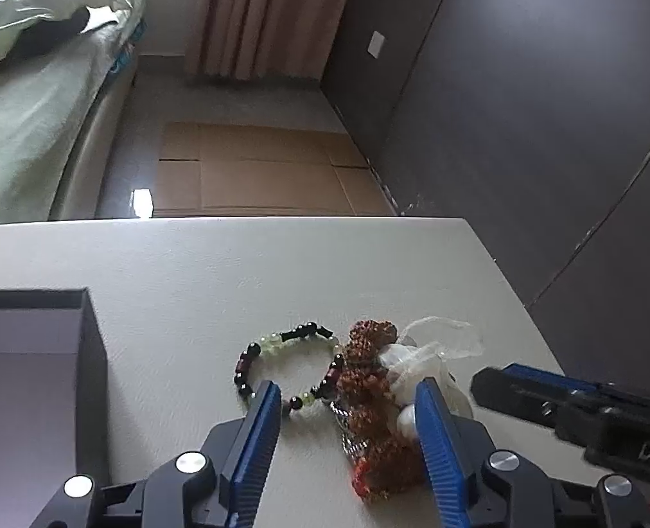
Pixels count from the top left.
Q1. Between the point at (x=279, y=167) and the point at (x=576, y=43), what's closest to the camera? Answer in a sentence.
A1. Weighing the point at (x=279, y=167) against the point at (x=576, y=43) for camera distance, the nearer is the point at (x=576, y=43).

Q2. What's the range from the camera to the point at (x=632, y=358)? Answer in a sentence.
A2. The estimated depth of the point at (x=632, y=358) from the camera is 476 millimetres.

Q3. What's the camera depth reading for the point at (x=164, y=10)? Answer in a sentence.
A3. Measured from the camera, the point at (x=164, y=10) is 1258 millimetres away.

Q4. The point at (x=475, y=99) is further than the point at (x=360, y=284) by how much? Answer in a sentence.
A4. The camera's distance to the point at (x=475, y=99) is greater than its distance to the point at (x=360, y=284) by 527 millimetres.

